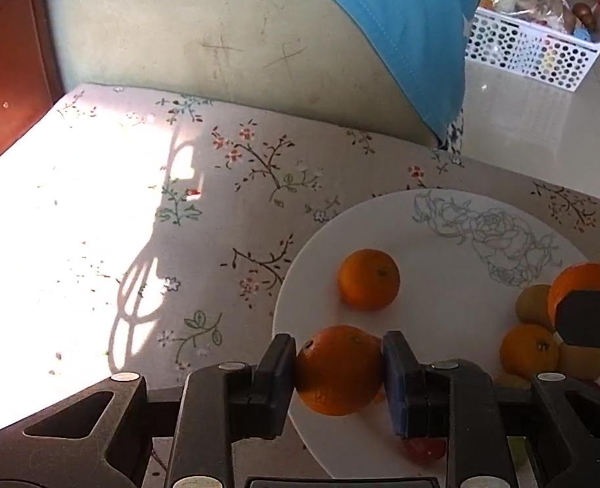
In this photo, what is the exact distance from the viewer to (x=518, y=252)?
27.7cm

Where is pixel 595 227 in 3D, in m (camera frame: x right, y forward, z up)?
(0.211, 0.306, 0.011)

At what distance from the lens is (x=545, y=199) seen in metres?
0.316

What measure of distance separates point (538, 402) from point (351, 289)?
15.5 centimetres

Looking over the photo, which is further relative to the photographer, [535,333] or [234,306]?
[234,306]

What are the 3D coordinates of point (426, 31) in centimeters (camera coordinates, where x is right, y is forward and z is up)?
(7.6, 27.6, 13.1)

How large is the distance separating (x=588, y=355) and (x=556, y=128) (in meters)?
0.953

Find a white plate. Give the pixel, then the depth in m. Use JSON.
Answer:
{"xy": [447, 253], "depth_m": 0.278}

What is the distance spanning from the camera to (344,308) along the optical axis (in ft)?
0.812

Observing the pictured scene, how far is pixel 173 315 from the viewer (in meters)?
0.249

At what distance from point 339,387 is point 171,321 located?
5.49 inches

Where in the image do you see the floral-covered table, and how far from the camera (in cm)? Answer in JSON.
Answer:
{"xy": [92, 233], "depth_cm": 27.7}

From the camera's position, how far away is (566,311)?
0.383ft

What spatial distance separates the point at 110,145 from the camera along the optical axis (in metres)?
0.322

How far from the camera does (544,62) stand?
1046 millimetres

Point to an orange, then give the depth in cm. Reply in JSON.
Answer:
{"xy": [339, 378], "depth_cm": 13.1}

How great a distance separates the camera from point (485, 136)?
965mm

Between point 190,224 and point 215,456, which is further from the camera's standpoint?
point 190,224

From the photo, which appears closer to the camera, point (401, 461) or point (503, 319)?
point (401, 461)

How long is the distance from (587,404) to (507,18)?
113.9 centimetres
